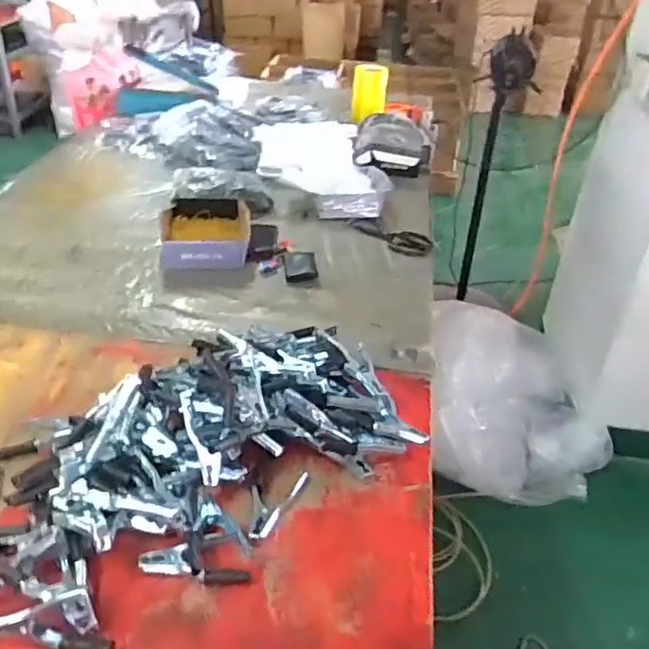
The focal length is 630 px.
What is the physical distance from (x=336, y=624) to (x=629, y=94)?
5.833 ft

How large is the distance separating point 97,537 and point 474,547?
1382mm

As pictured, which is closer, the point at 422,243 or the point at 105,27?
the point at 422,243

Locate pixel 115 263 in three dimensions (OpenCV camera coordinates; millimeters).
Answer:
(-503, -146, 1514)

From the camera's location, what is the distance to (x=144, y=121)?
90.65 inches

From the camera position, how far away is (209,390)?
3.159 ft

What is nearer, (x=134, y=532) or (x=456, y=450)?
(x=134, y=532)

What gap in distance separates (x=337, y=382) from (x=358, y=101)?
162.9 centimetres

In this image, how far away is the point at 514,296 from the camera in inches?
107.60

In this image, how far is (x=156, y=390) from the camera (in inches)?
38.86

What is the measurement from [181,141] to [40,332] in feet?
3.472

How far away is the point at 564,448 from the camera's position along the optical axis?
6.911 feet

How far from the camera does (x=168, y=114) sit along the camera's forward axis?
7.379ft

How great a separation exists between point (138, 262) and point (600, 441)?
5.280 ft

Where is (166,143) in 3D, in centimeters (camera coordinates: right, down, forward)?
(-54.3, -62.0, 215.8)

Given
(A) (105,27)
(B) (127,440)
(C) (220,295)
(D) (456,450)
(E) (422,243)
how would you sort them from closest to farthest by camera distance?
(B) (127,440) < (C) (220,295) < (E) (422,243) < (D) (456,450) < (A) (105,27)

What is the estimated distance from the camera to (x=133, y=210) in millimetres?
1719

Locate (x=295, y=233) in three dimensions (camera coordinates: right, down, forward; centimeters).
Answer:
(-7.9, -24.5, 170.1)

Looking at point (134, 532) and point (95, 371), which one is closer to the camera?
point (134, 532)

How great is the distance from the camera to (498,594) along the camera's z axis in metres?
1.942

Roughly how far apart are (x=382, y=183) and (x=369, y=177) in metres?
0.056

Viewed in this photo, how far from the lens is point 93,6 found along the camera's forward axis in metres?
2.507

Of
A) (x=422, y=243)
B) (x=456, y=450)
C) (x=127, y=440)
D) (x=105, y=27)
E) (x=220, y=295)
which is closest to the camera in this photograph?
(x=127, y=440)
